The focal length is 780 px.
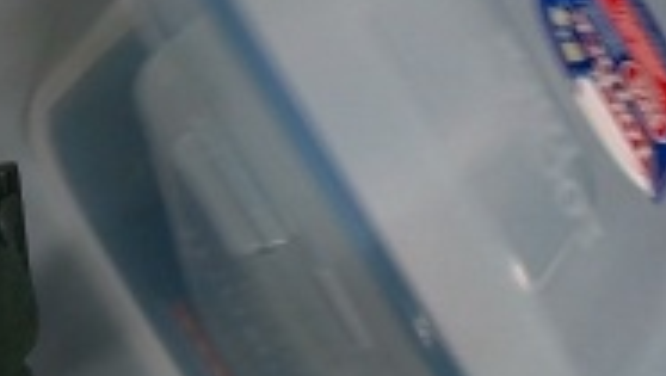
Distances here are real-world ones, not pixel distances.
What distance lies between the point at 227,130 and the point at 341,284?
26mm

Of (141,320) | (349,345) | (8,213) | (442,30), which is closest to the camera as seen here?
(8,213)

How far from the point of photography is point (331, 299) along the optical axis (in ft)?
0.356

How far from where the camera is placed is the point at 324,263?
0.349 feet

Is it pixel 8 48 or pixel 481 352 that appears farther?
pixel 8 48

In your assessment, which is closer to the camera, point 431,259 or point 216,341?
point 431,259

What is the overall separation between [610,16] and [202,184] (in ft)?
0.349

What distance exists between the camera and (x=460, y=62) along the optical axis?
131 mm

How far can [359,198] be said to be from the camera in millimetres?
107

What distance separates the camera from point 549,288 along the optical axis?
0.421ft

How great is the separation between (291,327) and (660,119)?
10.2cm

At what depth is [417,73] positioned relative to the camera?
124mm

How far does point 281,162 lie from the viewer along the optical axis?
10.3 centimetres

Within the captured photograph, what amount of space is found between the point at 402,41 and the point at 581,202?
4.6 cm

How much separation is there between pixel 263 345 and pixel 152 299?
0.099 ft

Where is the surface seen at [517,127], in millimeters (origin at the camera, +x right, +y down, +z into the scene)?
(32, -11, 136)

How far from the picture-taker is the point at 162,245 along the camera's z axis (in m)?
0.134

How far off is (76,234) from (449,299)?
0.076m

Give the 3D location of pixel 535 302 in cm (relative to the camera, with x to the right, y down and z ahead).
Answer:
(3.2, 1.8, 12.5)

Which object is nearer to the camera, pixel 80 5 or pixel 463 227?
pixel 463 227

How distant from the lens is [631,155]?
0.519 feet

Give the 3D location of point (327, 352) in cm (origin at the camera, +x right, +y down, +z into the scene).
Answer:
(-0.1, 2.4, 11.4)

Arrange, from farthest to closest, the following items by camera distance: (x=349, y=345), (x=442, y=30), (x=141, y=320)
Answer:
1. (x=141, y=320)
2. (x=442, y=30)
3. (x=349, y=345)
